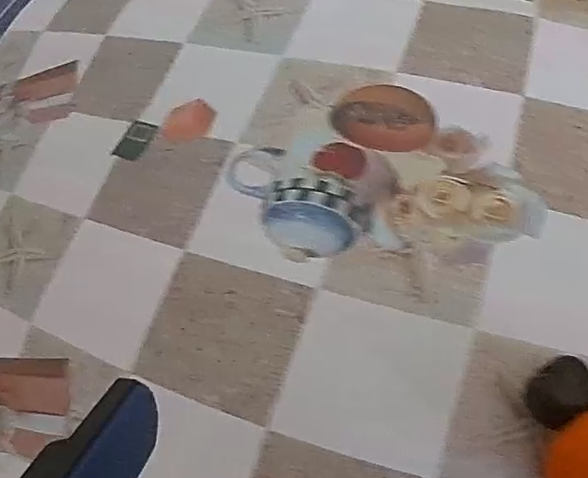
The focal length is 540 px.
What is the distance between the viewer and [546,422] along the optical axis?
6.52 inches

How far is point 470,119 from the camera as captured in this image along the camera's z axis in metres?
0.243

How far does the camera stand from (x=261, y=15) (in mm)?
307

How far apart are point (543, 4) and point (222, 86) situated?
0.193m

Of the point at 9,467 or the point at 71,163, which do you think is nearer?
the point at 9,467

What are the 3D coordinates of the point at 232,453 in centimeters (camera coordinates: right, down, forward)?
(-2.6, 8.3, 19.8)

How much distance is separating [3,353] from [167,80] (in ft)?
0.578

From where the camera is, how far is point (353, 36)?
283mm

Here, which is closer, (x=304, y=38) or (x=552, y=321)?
(x=552, y=321)

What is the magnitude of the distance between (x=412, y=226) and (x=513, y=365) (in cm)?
7.3

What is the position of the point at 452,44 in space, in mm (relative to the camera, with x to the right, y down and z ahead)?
(84, -106, 267)

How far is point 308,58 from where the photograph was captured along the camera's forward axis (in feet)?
0.928

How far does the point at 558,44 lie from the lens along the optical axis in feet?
0.828

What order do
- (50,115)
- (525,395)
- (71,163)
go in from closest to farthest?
(525,395)
(71,163)
(50,115)

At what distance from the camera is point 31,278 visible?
0.257 metres

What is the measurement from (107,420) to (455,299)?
153mm

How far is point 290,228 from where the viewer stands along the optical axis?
238 millimetres

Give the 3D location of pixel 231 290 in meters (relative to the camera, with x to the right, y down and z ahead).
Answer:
(-0.027, 0.022, 0.231)

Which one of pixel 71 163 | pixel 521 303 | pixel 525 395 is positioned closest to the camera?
pixel 525 395

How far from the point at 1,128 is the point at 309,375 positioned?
0.874 feet

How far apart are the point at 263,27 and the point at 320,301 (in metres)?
0.174

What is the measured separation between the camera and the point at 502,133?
0.775ft

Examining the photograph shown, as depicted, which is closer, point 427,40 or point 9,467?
point 9,467
